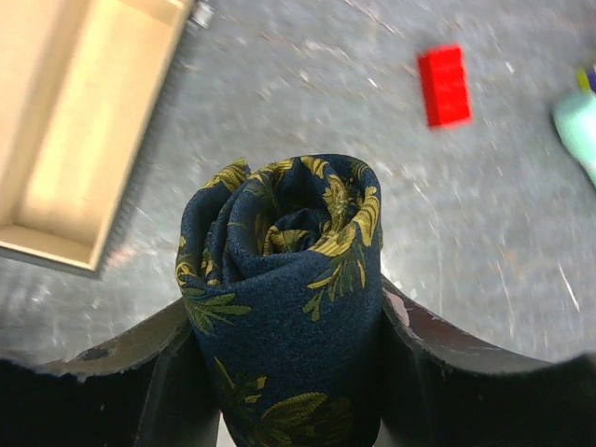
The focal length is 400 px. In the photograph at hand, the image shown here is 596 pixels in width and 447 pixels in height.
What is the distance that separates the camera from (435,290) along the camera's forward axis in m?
0.382

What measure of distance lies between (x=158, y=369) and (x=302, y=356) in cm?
3.1

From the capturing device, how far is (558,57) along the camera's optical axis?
39.4 cm

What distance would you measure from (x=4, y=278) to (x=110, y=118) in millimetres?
125

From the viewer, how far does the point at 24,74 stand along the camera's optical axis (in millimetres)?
244

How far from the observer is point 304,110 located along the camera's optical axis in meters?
0.315

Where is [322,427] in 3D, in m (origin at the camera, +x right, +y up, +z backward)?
(0.006, -0.048, -0.095)

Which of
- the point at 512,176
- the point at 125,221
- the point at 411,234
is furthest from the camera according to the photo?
the point at 512,176

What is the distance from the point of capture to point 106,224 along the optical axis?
235mm

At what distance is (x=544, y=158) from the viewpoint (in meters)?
0.406

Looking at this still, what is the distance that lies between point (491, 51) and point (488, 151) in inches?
3.55

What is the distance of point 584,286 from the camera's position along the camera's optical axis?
17.89 inches

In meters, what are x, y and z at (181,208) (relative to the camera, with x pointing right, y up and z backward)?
(-0.085, 0.011, -0.294)

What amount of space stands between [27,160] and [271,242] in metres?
0.212

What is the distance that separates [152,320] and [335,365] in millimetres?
44

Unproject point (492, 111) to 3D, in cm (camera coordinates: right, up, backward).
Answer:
(18.2, 10.5, -37.5)

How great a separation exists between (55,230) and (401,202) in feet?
0.881

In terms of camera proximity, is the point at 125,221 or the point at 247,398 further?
the point at 125,221

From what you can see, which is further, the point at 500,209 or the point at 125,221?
the point at 500,209

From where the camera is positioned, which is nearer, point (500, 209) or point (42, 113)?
point (42, 113)

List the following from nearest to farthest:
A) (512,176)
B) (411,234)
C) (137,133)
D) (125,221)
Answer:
(137,133)
(125,221)
(411,234)
(512,176)

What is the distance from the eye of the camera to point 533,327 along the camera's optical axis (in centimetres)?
43.6

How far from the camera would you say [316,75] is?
314mm
